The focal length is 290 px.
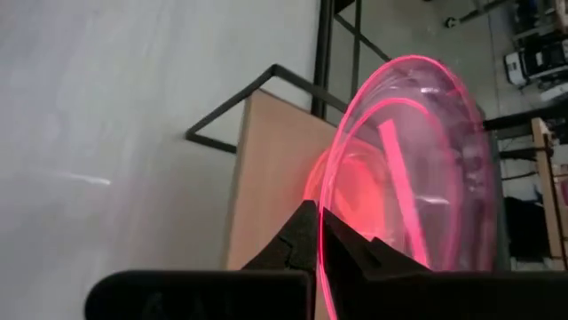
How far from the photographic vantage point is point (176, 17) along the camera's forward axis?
14.17 inches

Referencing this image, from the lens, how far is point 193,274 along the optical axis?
3.7cm

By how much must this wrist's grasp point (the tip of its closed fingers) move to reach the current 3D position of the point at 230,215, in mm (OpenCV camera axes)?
(-53, 21, 108)

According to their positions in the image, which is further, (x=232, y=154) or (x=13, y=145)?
(x=232, y=154)

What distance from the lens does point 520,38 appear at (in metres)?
4.710

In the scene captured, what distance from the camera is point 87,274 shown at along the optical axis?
0.873ft

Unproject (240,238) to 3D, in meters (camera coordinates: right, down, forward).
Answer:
(-0.033, 0.056, 0.212)

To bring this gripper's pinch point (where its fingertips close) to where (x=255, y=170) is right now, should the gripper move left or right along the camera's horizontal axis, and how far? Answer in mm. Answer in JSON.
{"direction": "left", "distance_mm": 35}

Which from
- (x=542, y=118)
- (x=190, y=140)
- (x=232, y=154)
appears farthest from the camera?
(x=542, y=118)

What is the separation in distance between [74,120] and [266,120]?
0.192m

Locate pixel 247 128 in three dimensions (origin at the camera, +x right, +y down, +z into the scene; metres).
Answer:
(-0.031, -0.027, 0.232)

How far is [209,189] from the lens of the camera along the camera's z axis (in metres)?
0.357

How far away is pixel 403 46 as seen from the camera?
2687 millimetres

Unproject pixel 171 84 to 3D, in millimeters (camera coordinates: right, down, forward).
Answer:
(-137, -92, 345)

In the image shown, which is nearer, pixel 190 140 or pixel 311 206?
pixel 311 206

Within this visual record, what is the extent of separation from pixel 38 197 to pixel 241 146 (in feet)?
0.621

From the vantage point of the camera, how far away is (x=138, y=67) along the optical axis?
1.057ft

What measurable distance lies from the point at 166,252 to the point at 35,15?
26.1cm

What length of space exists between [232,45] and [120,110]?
7.19 inches

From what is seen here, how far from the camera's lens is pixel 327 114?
50.6 cm

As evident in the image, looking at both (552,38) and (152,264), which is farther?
(552,38)

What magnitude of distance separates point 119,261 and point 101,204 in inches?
2.35

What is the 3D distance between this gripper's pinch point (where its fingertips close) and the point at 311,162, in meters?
0.161

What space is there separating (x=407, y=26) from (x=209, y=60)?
9.848 ft

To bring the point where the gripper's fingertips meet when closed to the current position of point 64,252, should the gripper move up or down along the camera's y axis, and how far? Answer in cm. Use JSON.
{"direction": "down", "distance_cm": 6.2}

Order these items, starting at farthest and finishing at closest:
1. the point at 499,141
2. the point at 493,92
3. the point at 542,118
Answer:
the point at 493,92 → the point at 499,141 → the point at 542,118

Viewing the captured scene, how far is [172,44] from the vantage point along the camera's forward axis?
1.156ft
